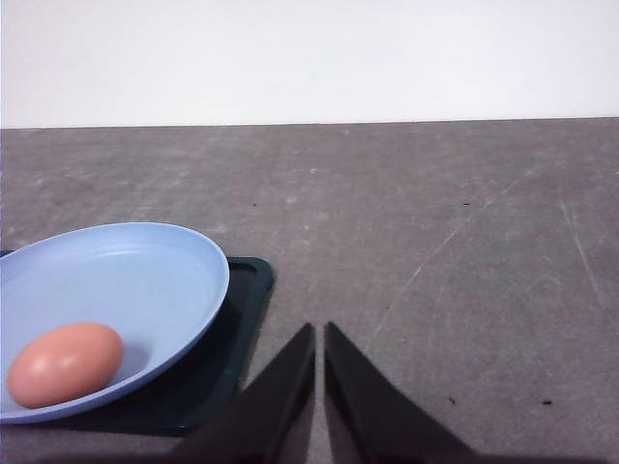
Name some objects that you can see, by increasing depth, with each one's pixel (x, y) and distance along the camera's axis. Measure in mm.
black tray: [191, 392], 261 mm
light blue plate: [160, 286], 343 mm

